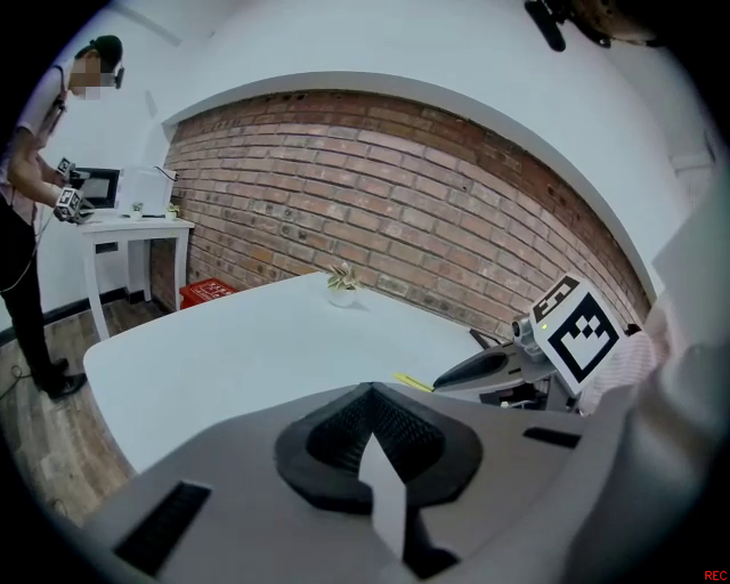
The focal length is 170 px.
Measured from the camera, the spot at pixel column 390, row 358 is 0.246 m away.
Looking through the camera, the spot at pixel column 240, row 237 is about 0.627 m away.
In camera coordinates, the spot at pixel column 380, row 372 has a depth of 0.209 m.
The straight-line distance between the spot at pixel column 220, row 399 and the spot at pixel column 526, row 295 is 0.827 m.
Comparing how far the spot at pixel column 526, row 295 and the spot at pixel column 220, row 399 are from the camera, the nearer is the spot at pixel column 220, row 399.
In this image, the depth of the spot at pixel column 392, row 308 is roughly 0.483 m.
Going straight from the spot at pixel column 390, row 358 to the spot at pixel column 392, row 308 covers 0.247 m.
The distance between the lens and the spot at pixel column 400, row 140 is 0.465 m.
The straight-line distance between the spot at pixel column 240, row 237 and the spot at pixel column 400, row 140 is 0.738 m.
